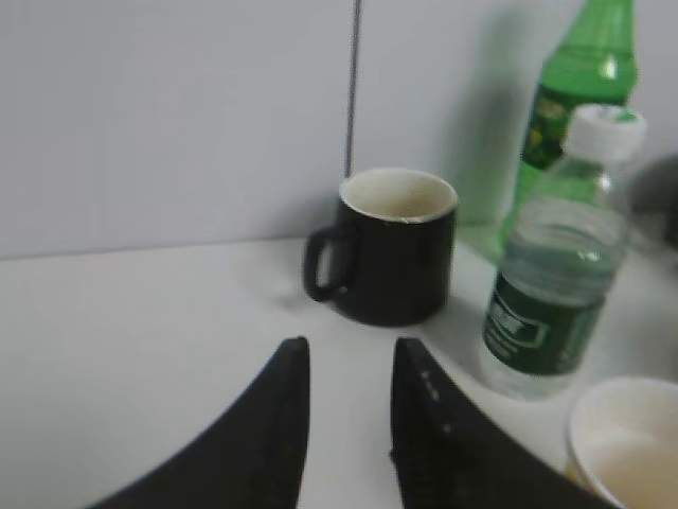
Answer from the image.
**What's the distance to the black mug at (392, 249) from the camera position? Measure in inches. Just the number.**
13.0

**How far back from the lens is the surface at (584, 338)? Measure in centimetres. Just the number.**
28.3

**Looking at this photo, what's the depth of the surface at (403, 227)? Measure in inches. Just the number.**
12.7

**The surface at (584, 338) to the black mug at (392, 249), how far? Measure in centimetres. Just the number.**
11.9

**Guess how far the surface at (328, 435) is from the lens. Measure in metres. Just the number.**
0.283

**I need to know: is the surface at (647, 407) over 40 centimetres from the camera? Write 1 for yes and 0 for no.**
0

